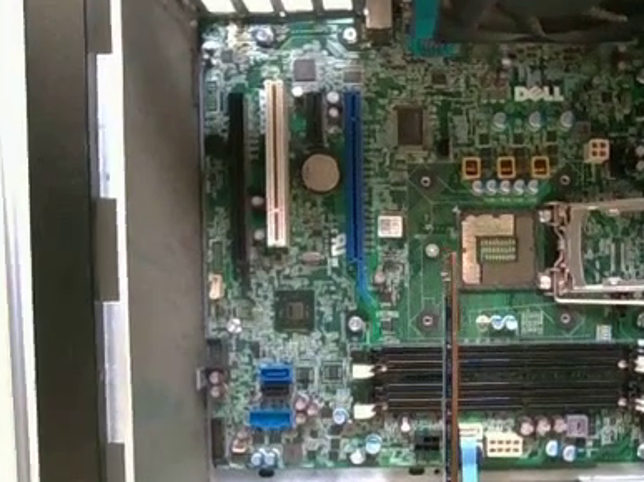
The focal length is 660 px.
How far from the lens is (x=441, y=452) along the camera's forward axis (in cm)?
34.4

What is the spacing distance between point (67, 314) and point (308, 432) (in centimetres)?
18.0

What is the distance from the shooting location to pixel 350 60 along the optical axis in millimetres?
366

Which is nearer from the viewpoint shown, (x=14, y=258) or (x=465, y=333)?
(x=465, y=333)

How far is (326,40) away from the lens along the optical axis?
36.9 centimetres

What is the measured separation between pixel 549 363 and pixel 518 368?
0.02 metres

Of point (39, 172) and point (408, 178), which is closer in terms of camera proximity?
point (39, 172)

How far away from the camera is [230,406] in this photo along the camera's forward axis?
0.36m

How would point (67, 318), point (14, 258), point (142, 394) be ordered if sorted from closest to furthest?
1. point (67, 318)
2. point (142, 394)
3. point (14, 258)

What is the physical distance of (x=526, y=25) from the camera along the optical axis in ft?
0.95

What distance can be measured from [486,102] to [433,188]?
0.06 meters

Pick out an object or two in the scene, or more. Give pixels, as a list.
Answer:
- ram (451, 388)

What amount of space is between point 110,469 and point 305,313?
0.531 feet

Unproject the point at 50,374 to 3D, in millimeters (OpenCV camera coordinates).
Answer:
(-84, 42, 211)

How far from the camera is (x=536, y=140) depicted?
35.0 cm

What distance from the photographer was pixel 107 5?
0.22 metres

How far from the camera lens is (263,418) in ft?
1.17

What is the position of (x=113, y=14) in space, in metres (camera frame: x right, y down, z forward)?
(-0.063, -0.070, 0.221)
